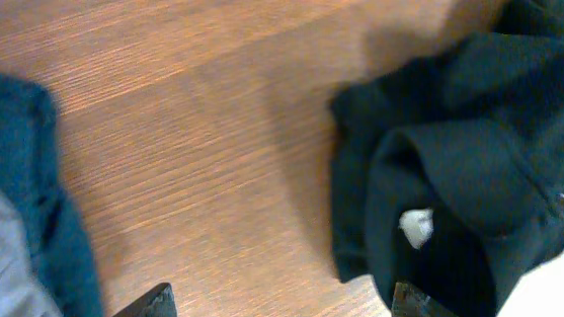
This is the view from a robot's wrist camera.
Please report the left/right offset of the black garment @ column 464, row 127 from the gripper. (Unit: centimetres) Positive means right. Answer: 12.5
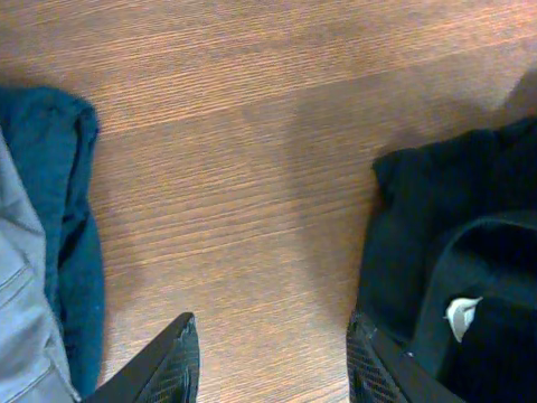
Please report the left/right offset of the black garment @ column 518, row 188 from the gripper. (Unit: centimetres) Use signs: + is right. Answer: 17.9
